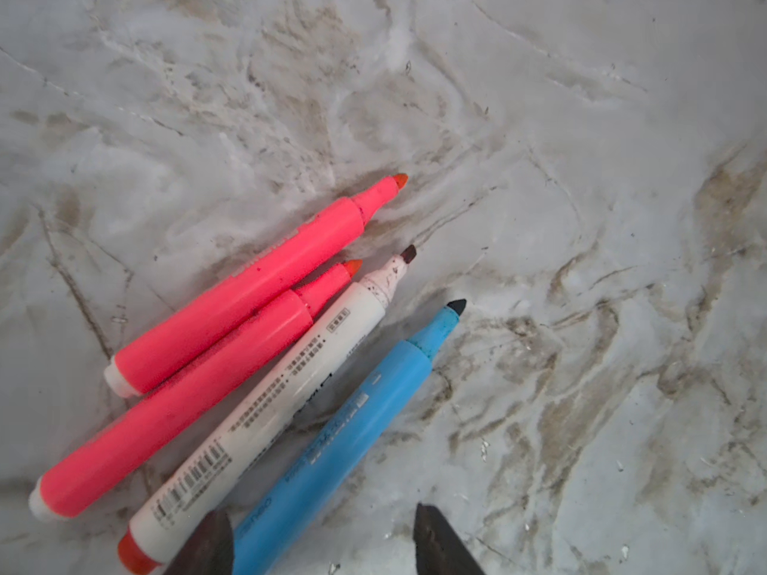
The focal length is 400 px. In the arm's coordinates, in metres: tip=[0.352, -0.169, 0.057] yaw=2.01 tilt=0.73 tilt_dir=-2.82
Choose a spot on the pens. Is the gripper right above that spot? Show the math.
Pens: pixel (194, 385)
Spot straight below the gripper: (318, 502)
Error right in the picture: about -0.040 m
Error up in the picture: about 0.033 m
Picture right, in the arm's axes = (cos(yaw), sin(yaw)) = (cos(2.01), sin(2.01)) = (-0.425, 0.905)
Picture up, in the arm's axes = (-sin(yaw), cos(yaw)) = (-0.905, -0.425)
Move = error right * picture right + error up * picture up = -0.040 * (-0.425, 0.905) + 0.033 * (-0.905, -0.425) = (-0.013, -0.050) m
Target = tip + move = (0.352, -0.169) + (-0.013, -0.050) = (0.339, -0.219) m
Distance to move = sqrt((-0.013)^2 + (-0.050)^2) = 0.052 m
Lined up (within 0.02 m)? 0.052 >= 0.02, so no
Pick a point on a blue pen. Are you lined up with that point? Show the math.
Blue pen: pixel (356, 418)
Spot straight below the gripper: (318, 502)
Error right in the picture: about 0.012 m
Error up in the picture: about 0.023 m
Picture right, in the arm's axes = (cos(yaw), sin(yaw)) = (cos(2.01), sin(2.01)) = (-0.425, 0.905)
Picture up, in the arm's axes = (-sin(yaw), cos(yaw)) = (-0.905, -0.425)
Move = error right * picture right + error up * picture up = 0.012 * (-0.425, 0.905) + 0.023 * (-0.905, -0.425) = (-0.026, 0.001) m
Target = tip + move = (0.352, -0.169) + (-0.026, 0.001) = (0.326, -0.168) m
Distance to move = sqrt((-0.026)^2 + 0.001^2) = 0.026 m
Lined up (within 0.02 m)? 0.026 >= 0.02, so no
